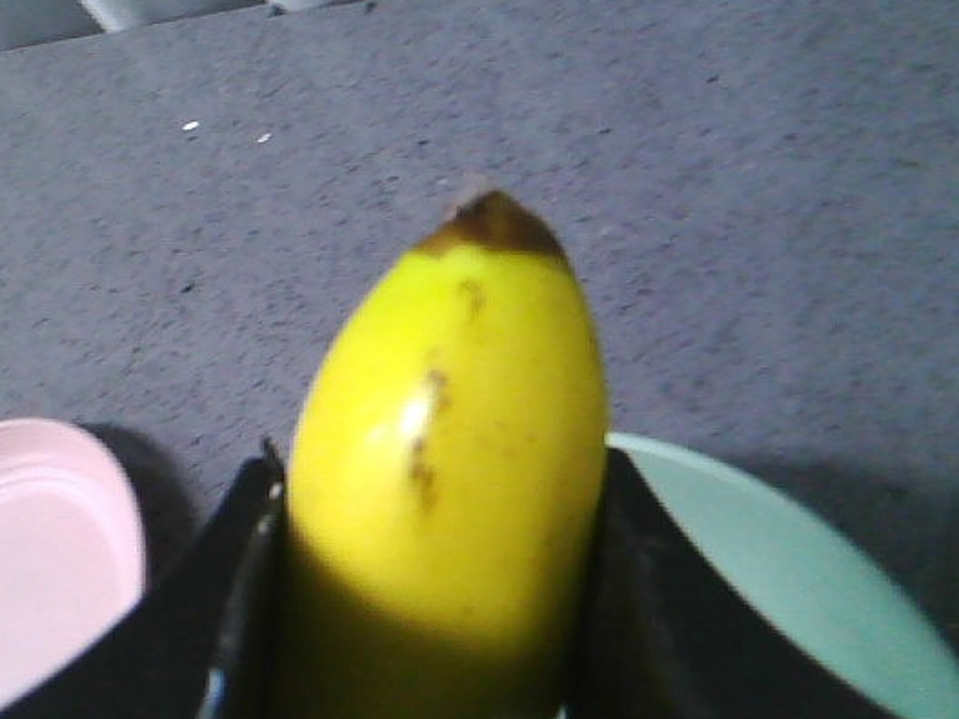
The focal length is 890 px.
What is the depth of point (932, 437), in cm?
28.4
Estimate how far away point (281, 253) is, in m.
0.443
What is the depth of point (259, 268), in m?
0.443
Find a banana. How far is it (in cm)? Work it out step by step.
Pixel: (448, 461)
Edge pixels: (294, 453), (601, 476)
Apparent size = sqrt((601 - 294)^2 + (476 - 453)^2) = 308 px
Real size: about 3.2 cm
Depth = focal length * real size / apparent size = 890 * 3.2 / 308 = 9.2 cm
